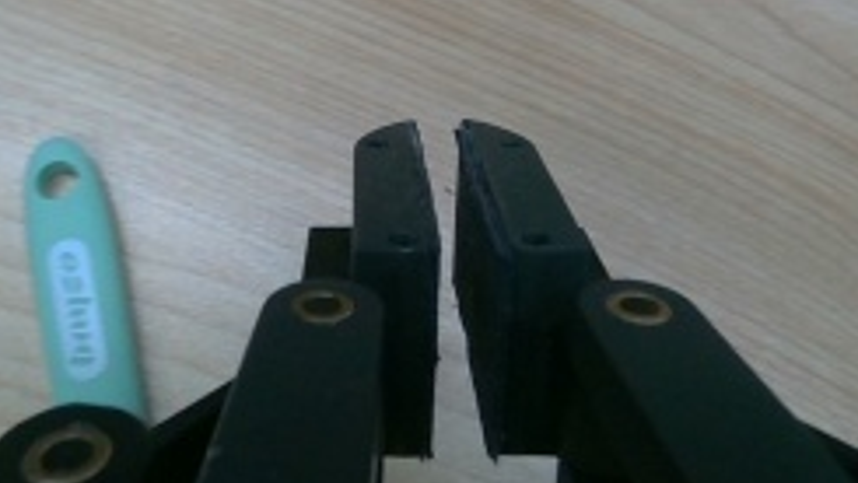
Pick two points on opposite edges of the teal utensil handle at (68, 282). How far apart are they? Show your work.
True size ~ 1.5 cm
Edge pixels: (36, 288), (123, 274)
Size in pixels = sqrt((123 - 36)**2 + (288 - 274)**2) = 88 px
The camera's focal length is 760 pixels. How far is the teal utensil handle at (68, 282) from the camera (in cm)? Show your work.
Depth = focal length * true size / size in pixels = 760 * 1.5 / 88 = 13.0 cm
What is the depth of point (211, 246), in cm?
14.1
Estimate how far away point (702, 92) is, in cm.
15.9
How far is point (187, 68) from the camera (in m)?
0.154
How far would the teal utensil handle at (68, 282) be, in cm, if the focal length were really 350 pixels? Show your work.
Depth = focal length * true size / size in pixels = 350 * 1.5 / 88 = 6.0 cm
